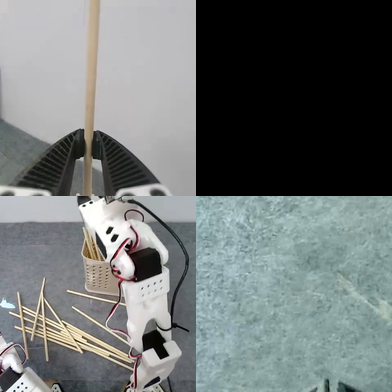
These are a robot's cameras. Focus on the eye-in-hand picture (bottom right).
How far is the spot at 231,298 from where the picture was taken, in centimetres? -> Roughly 16.0 centimetres
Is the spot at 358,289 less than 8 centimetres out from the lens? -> No
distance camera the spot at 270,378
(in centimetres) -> Roughly 15.0 centimetres
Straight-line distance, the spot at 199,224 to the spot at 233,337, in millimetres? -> Roughly 47 millimetres
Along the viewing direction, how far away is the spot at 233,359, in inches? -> Roughly 6.1 inches
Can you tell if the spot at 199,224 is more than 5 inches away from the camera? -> Yes
